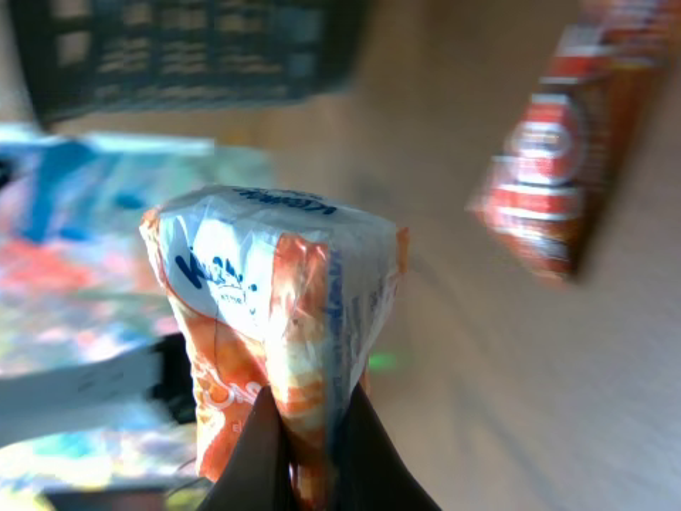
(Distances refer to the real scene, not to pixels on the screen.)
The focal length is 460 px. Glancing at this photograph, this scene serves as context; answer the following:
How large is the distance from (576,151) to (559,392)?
0.101 metres

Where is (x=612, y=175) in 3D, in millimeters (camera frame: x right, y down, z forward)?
(98, -29, 176)

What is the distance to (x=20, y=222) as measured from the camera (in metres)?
0.948

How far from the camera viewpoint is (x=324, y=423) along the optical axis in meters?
0.077

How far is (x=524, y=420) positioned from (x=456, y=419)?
59 millimetres

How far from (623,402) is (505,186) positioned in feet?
0.296

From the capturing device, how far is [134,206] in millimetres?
964

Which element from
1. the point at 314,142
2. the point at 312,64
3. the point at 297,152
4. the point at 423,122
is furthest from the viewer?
the point at 297,152

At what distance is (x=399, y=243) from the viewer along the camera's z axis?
97 millimetres

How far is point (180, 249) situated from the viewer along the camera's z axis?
0.292 ft

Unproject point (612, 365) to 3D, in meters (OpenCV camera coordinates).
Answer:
(0.100, 0.041, 0.180)

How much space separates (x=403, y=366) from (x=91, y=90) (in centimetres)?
32.7

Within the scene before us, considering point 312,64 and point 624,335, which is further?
point 312,64

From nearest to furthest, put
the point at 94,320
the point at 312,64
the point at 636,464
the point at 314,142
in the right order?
1. the point at 636,464
2. the point at 312,64
3. the point at 314,142
4. the point at 94,320

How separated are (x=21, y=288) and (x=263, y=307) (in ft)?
3.931

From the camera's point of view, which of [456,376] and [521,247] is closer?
[521,247]

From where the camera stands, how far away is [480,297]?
0.254 metres

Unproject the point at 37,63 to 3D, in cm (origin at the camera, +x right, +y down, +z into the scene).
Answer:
(-23.0, -14.6, 32.7)

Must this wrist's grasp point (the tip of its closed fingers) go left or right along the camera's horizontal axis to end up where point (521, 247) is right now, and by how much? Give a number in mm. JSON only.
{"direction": "right", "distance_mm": 83}

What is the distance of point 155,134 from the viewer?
2.958ft

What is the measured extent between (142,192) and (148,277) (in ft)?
0.708

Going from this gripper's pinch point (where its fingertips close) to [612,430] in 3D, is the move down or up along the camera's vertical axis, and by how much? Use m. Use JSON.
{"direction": "down", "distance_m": 0.031}

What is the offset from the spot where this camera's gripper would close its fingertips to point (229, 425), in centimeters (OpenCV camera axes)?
(-1.7, 0.4, 0.9)

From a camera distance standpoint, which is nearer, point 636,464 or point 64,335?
point 636,464

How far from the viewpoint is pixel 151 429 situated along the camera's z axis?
0.425 m

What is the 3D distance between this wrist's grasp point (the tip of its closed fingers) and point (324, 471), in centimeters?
1.7

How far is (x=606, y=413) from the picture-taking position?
7.13 inches
